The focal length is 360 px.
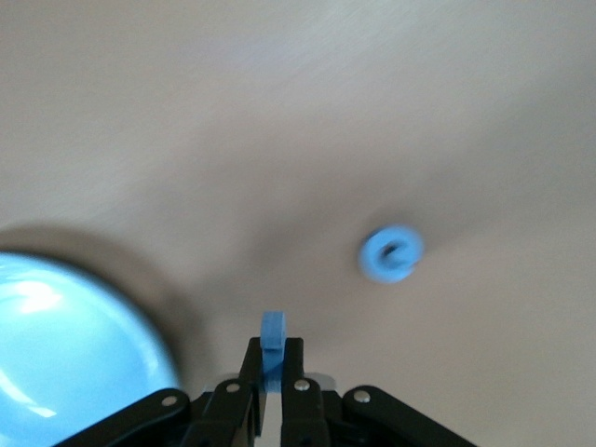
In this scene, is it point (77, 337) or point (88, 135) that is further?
point (77, 337)

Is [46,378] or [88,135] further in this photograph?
[46,378]

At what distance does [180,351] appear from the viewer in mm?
242

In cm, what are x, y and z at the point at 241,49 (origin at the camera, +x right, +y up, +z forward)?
(-2.9, 8.8, 17.9)

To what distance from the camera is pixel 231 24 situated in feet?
0.577

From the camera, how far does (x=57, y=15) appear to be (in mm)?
179

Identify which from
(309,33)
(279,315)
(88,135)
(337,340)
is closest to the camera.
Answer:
(279,315)

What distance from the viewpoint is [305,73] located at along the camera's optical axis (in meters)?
0.181

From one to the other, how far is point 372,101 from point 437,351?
16.2cm

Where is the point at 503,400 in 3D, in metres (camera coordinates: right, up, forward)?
(0.138, -0.120, 0.243)

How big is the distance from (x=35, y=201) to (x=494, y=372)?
0.307 m

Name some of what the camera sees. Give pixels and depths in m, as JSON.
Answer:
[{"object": "blue letter", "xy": [273, 334], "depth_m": 0.137}]

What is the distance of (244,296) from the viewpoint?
8.89 inches

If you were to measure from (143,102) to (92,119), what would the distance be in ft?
0.102

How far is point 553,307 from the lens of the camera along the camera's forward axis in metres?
0.217

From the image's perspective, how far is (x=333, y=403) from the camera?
114 mm

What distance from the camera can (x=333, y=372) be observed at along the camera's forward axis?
24.2 cm

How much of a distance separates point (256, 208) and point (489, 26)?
148 mm
